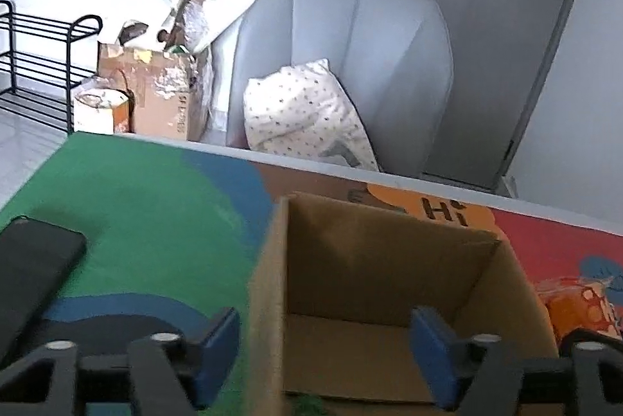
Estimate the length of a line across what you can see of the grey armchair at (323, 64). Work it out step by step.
Actual span ≈ 46.5 cm
Edge pixels: (236, 49), (450, 86)
Apparent span = √((450 − 236)² + (86 − 49)²) = 217 px
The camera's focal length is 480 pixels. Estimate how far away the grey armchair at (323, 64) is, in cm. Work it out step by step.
Distance = focal length × actual span / apparent span = 480 × 46.5 / 217 = 102.9 cm
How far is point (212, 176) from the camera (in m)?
0.491
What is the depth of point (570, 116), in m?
1.679
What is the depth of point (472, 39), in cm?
187.6
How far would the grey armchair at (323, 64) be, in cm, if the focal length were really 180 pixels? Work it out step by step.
Distance = focal length × actual span / apparent span = 180 × 46.5 / 217 = 38.6 cm
